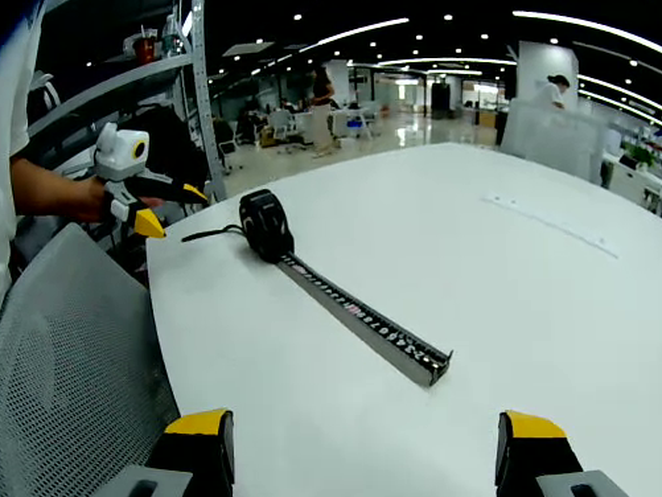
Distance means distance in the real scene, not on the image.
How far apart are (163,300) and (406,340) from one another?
32.7cm

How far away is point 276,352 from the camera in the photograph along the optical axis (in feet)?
0.770

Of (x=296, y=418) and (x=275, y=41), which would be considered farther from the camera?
(x=275, y=41)

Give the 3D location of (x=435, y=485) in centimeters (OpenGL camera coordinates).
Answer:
(5.7, -14.0, -11.2)

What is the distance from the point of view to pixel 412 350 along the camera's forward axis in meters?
0.200

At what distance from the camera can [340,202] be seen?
52.9 cm

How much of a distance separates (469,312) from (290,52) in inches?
267.07

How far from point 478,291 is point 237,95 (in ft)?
21.207

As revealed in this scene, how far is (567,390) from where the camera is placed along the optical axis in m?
0.136

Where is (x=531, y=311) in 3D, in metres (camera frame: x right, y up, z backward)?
(0.190, -0.057, -0.212)

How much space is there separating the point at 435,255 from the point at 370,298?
0.107 metres

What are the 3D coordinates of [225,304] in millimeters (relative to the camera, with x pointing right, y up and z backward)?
(-127, -64, -313)

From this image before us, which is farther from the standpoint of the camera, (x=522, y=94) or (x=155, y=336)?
(x=522, y=94)

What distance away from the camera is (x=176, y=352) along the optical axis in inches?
9.95

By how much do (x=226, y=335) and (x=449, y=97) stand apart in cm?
647.8

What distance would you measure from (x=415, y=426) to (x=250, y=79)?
668.8cm

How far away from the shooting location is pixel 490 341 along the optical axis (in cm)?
19.6

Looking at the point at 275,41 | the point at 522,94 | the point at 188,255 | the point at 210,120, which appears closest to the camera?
the point at 188,255

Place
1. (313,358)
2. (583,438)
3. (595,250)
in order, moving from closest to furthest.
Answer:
(583,438)
(313,358)
(595,250)

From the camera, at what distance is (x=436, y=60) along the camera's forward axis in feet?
16.081

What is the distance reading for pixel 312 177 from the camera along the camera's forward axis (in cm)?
73.1

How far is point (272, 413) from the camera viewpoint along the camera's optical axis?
17.5 cm

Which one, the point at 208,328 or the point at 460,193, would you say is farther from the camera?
the point at 460,193
